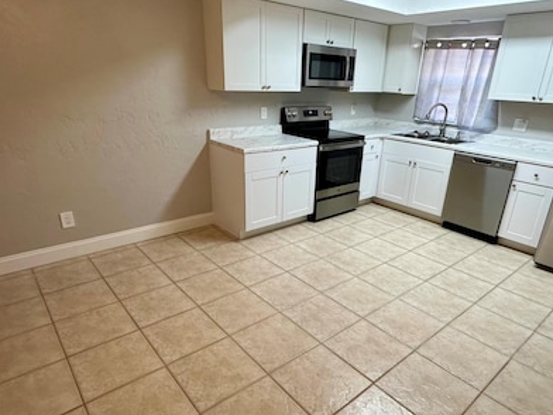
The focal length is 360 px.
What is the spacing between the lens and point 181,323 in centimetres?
229

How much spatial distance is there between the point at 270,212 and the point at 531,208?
7.82 ft

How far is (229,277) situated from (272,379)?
111 cm

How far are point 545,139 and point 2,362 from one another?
4.66 m

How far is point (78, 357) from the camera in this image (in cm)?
201

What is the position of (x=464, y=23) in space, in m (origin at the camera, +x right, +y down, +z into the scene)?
(2.08, -2.00, 3.97)

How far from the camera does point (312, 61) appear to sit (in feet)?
12.4

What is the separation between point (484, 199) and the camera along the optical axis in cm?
341

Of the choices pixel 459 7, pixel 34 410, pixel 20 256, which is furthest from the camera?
pixel 459 7

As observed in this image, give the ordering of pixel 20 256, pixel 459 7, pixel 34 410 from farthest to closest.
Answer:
pixel 459 7 > pixel 20 256 > pixel 34 410

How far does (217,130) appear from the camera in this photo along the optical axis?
3.67m

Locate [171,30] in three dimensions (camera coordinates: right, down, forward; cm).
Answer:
(-88, -149, 322)

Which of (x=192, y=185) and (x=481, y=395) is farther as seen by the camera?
(x=192, y=185)

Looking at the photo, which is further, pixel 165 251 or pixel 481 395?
pixel 165 251

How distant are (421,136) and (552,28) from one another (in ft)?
4.89

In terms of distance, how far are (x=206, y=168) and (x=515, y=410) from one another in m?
3.12

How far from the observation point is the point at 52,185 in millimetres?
2961

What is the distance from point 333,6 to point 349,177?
5.50 ft

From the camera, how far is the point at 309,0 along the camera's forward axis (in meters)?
3.28

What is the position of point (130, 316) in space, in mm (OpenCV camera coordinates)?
(-946, 724, 2370)

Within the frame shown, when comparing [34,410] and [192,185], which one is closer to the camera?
[34,410]

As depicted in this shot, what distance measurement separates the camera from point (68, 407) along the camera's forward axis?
1.71 metres

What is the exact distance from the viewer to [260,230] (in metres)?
3.65
